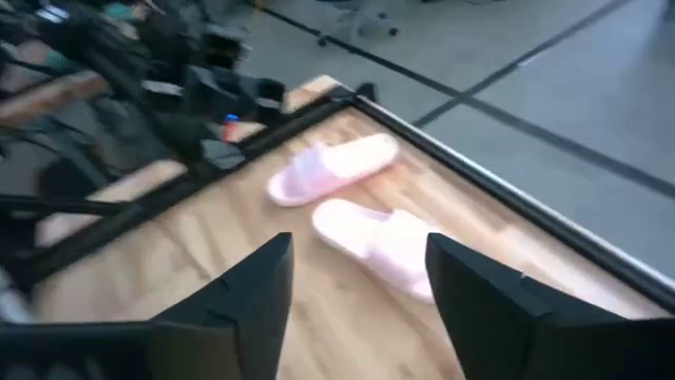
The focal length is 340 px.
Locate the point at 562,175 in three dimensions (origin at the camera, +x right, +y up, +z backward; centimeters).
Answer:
(112.4, 6.5, -169.2)

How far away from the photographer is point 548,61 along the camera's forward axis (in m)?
2.387

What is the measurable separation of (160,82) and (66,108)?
4.451 feet

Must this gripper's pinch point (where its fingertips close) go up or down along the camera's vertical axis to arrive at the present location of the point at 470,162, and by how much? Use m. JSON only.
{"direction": "up", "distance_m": 0.065}

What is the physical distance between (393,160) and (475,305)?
0.601m

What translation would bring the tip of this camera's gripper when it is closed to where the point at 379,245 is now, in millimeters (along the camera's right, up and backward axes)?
(48, -59, -363)

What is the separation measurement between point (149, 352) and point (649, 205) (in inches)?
79.00

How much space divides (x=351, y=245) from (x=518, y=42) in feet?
9.231

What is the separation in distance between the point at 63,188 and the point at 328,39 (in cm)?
258.1

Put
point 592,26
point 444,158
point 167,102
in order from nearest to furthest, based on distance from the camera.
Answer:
point 167,102 → point 444,158 → point 592,26

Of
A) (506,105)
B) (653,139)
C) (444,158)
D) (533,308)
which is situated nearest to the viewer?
(533,308)

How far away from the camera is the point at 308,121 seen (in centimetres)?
79.9

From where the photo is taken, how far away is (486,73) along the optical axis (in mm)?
2436

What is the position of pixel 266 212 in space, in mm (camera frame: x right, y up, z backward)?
(-130, -44, -643)

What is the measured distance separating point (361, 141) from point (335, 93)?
0.224m

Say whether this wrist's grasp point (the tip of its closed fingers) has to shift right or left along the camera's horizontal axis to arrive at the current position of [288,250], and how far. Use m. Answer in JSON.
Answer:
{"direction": "left", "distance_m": 0.024}

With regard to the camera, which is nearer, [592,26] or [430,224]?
[430,224]

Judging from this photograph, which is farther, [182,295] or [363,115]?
[363,115]

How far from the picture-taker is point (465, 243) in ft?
1.672

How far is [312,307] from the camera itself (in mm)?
490

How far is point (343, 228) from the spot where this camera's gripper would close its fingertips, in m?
0.431

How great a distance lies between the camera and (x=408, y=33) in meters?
3.146

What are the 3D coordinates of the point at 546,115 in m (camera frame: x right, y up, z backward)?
(1.245, 0.432, -2.017)

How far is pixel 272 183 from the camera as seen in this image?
664 millimetres

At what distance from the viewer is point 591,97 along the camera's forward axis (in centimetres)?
204.6

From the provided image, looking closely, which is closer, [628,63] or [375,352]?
[375,352]

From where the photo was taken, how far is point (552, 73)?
7.515 feet
